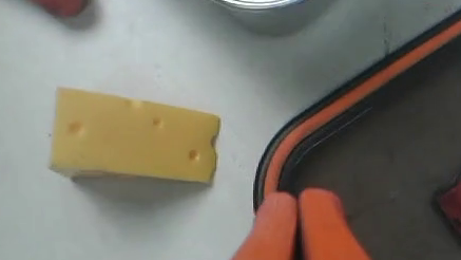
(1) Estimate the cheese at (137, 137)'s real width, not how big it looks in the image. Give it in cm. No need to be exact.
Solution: The cheese at (137, 137): about 3 centimetres.
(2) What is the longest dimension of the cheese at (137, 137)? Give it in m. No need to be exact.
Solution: I make the cheese at (137, 137) about 0.07 metres.
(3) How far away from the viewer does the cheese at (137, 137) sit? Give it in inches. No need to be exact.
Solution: I'd say 9 inches.
